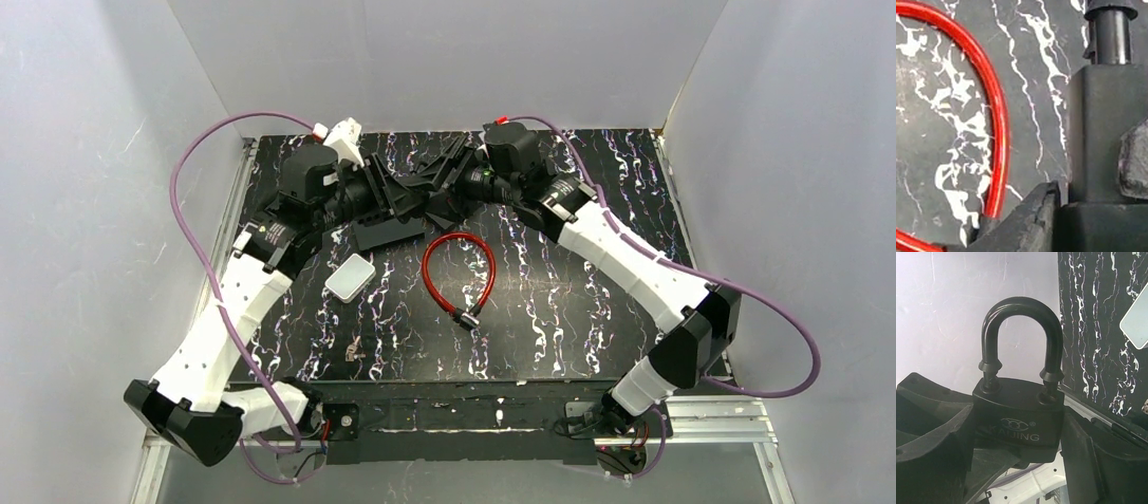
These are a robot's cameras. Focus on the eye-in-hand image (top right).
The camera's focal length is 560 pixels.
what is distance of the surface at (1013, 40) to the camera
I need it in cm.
52.7 cm
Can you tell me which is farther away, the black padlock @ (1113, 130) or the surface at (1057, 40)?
the surface at (1057, 40)
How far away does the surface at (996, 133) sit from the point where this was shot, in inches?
19.7 in
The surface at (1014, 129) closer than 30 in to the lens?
yes
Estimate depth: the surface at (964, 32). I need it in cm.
49.2 cm
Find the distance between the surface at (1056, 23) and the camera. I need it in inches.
21.8 in
